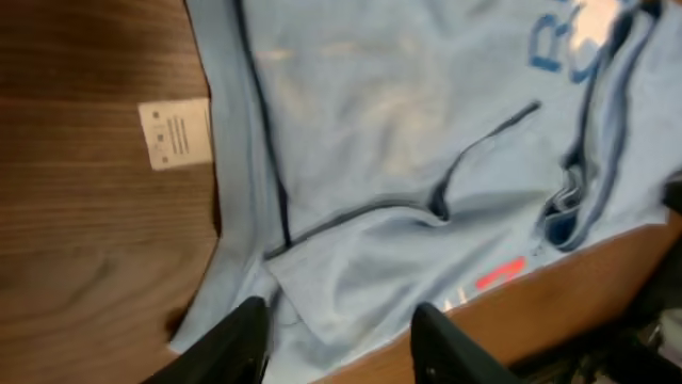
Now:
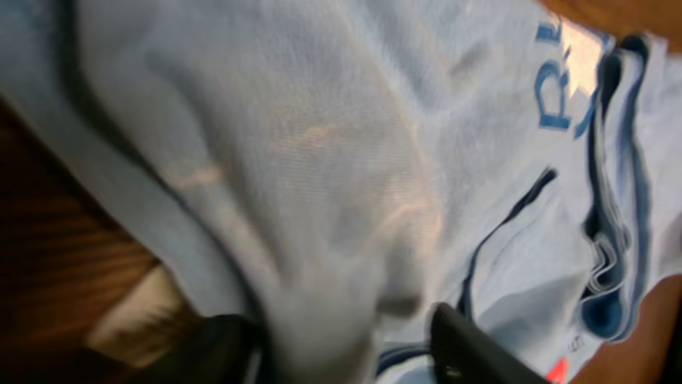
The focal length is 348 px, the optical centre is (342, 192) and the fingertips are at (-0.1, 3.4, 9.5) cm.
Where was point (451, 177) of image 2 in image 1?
[451, 93]
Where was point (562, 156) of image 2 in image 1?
[546, 93]
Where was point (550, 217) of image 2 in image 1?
[530, 140]
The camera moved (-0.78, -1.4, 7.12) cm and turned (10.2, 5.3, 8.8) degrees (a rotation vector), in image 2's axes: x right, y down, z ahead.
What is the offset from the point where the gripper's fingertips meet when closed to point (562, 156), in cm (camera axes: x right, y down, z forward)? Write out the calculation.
In image 1: (546, 93)
Lens distortion: small
Without the rotation = (546, 93) rotated by (-10.2, -5.3, -8.8) degrees = (487, 135)
Shift in x = 487 - 562 = -75 px
Pixels from centre = 487 - 342 = 145 px
Depth = (focal length * move right - pixels from centre * move ahead) / shift = (348 * (-0.78) - 145 * 7.12) / (-75) = (-271.44 - 1032.4) / (-75) = -1303.84 / (-75) = 17.4 cm
Right of the camera ≈ 11.2 cm
Down from the camera ≈ -1.8 cm
Offset = (right, down, depth) - fingertips = (11.2, -1.8, 17.4) - (-0.1, 3.4, 9.5) = (11.3, -5.2, 7.9) cm
If I closed now, would that point be between the fingertips? no
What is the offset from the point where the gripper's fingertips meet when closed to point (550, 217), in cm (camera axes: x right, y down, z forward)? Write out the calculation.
In image 1: (530, 140)
Lens distortion: small
Without the rotation = (530, 140) rotated by (-10.2, -5.3, -8.8) degrees = (483, 179)
Shift in x = 483 - 550 = -67 px
Pixels from centre = 483 - 342 = 141 px
Depth = (focal length * move right - pixels from centre * move ahead) / shift = (348 * (-0.78) - 141 * 7.12) / (-67) = (-271.44 - 1003.92) / (-67) = -1275.36 / (-67) = 19.0 cm
Right of the camera ≈ 11.5 cm
Down from the camera ≈ 1.3 cm
Offset = (right, down, depth) - fingertips = (11.5, 1.3, 19.0) - (-0.1, 3.4, 9.5) = (11.6, -2.1, 9.5) cm
If I closed now, would that point be between the fingertips? no
